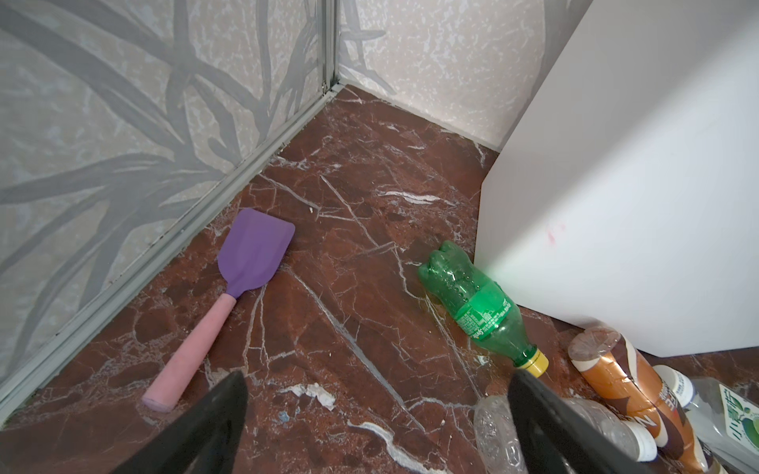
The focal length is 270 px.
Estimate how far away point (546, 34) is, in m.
0.396
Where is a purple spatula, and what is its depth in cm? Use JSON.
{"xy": [259, 237], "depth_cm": 32.0}
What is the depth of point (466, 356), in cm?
30.9
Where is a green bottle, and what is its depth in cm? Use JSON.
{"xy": [486, 313], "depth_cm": 27.8}
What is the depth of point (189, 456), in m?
0.067
